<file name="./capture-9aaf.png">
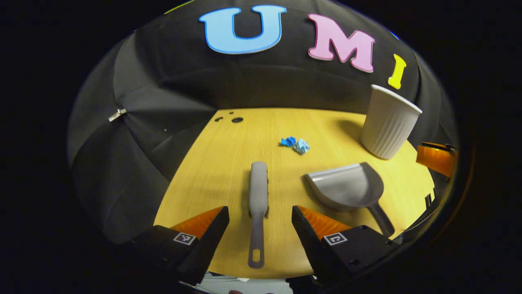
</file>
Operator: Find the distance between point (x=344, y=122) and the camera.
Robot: Around 22 inches
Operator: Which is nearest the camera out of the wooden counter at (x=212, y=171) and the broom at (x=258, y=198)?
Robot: The broom
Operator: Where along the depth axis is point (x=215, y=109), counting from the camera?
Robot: Around 25 inches
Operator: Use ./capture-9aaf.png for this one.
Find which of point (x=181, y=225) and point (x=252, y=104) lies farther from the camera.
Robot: Point (x=252, y=104)
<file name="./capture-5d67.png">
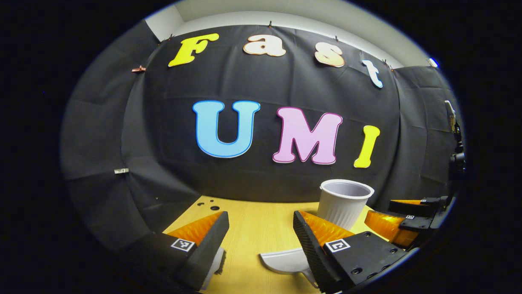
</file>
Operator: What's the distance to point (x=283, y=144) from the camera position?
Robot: Around 24 inches
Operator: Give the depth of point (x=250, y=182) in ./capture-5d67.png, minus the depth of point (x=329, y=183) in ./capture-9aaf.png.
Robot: 13 inches
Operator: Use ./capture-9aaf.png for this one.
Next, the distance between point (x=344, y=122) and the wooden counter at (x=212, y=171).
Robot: Around 26 inches
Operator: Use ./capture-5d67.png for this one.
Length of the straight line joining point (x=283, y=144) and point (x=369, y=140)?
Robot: Around 21 inches
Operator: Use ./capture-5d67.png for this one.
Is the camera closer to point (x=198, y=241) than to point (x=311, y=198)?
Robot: Yes
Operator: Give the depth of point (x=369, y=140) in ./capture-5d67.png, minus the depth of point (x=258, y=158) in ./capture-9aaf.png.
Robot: 8 inches
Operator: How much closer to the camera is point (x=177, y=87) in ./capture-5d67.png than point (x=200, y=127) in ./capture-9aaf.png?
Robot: 6 inches
